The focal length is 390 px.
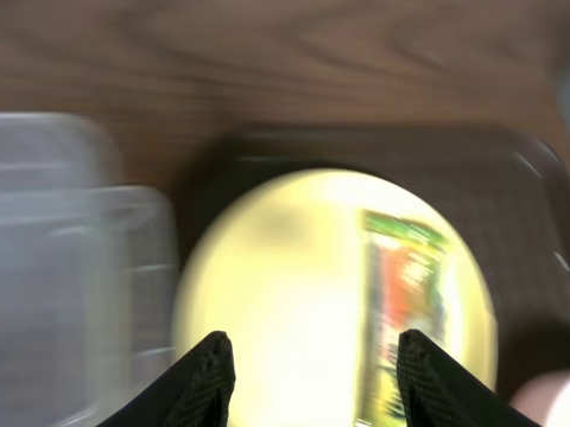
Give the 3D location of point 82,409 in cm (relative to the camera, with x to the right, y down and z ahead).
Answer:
(-10.0, 9.8, 19.7)

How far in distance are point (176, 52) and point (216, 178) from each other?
3.76 inches

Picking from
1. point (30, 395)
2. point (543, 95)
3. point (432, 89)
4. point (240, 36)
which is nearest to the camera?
point (30, 395)

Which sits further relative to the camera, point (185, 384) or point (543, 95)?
point (543, 95)

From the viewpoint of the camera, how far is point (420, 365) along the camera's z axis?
75 millimetres

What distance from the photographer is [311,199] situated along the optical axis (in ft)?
0.789

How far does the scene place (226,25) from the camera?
28.2 cm

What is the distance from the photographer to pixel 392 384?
0.227m

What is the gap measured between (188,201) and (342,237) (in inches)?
3.89

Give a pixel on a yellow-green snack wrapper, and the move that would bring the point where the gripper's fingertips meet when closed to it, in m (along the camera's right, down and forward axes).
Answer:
[398,298], offset (0.065, 0.019, 0.139)

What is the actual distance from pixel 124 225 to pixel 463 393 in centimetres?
20.5

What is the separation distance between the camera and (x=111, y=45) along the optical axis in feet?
0.855

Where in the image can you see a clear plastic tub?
(25, 225)

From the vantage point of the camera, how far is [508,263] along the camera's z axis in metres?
0.270

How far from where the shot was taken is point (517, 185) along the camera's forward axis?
0.953 ft

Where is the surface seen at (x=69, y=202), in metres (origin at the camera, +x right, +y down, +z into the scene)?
(-0.121, -0.006, 0.226)

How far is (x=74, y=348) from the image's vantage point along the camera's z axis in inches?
8.13

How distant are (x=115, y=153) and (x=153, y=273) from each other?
78 mm

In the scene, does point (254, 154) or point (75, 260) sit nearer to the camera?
point (75, 260)

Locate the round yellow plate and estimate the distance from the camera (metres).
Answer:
(286, 285), 0.235 metres
